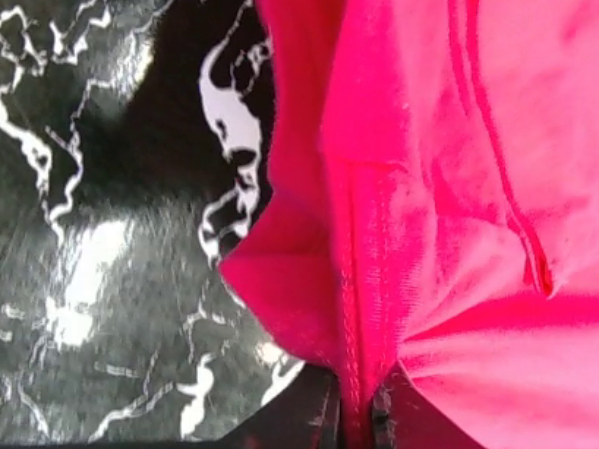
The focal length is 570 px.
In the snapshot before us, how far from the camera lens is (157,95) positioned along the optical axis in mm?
176

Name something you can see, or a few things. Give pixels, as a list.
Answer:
- hem (353, 405)

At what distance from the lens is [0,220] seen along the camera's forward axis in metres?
0.171

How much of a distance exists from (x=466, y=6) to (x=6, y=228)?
0.512 feet

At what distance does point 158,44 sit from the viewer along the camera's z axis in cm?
17.1

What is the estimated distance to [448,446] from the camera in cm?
7.5

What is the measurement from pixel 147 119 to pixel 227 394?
0.110 m

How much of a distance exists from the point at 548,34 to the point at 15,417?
0.224m

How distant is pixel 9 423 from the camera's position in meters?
0.193

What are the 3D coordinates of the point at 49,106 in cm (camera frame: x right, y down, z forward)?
(-6.7, -3.1, 16.5)

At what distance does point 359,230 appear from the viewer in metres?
0.139

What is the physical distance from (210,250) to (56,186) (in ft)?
0.168

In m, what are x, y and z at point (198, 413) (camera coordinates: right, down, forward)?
(-0.039, 0.074, 0.223)

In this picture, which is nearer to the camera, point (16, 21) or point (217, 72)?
point (16, 21)

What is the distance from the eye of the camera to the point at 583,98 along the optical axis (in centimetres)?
21.1

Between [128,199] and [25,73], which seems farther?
[128,199]

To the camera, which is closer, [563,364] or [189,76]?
[189,76]

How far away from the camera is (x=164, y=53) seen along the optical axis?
17.3 centimetres
